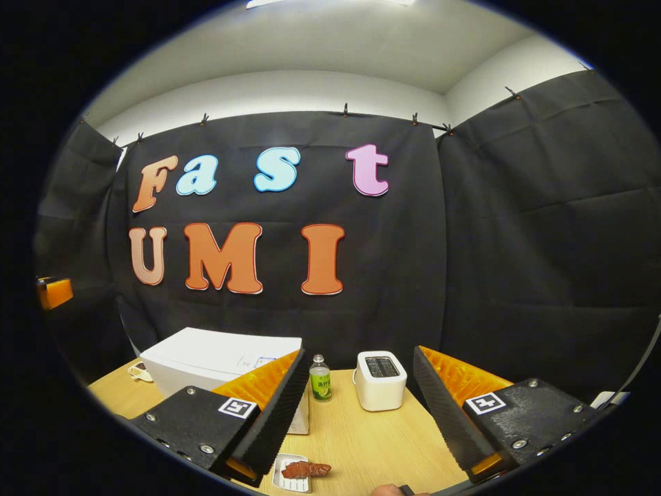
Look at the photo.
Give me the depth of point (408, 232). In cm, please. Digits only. 93.0
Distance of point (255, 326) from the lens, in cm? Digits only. 83.9
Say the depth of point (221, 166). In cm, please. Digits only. 85.9
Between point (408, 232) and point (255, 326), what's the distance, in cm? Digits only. 81.9
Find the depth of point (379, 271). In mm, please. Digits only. 916
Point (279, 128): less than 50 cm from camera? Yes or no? no
